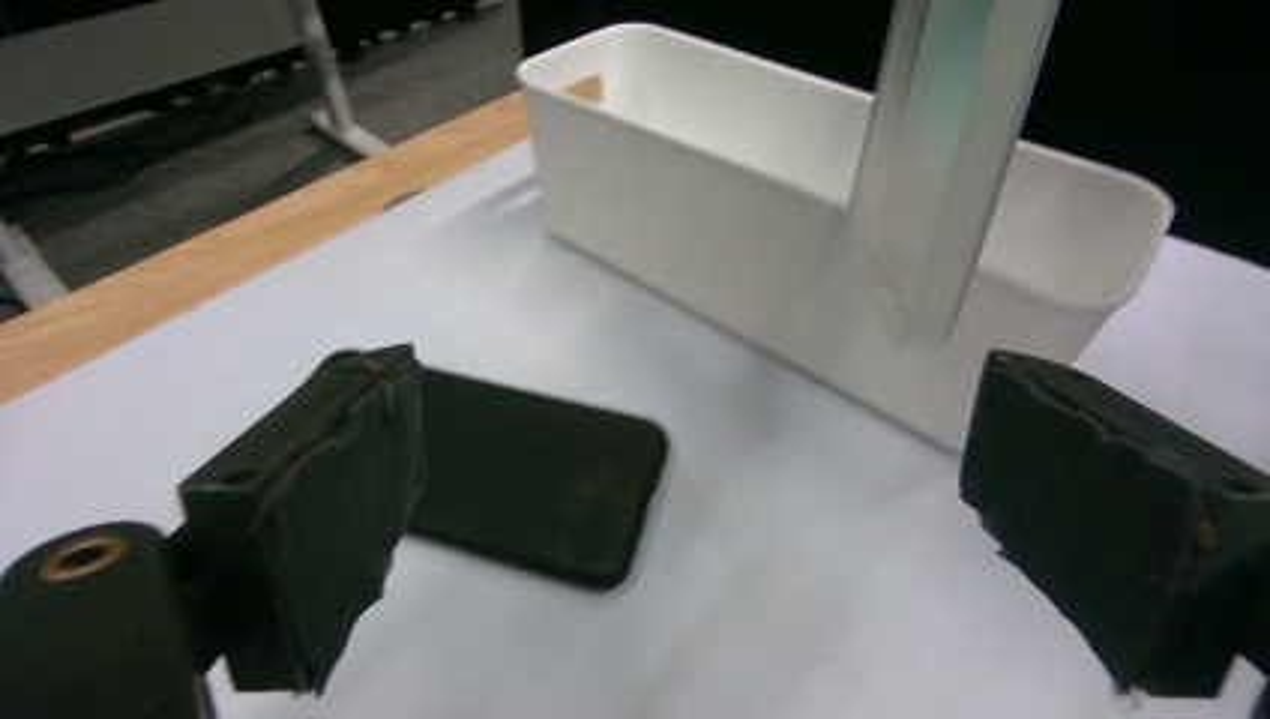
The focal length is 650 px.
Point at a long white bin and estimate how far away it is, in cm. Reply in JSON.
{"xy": [699, 166], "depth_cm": 27.1}
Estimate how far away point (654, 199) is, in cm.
30.1
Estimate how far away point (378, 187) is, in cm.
45.7
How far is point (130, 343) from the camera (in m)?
0.32
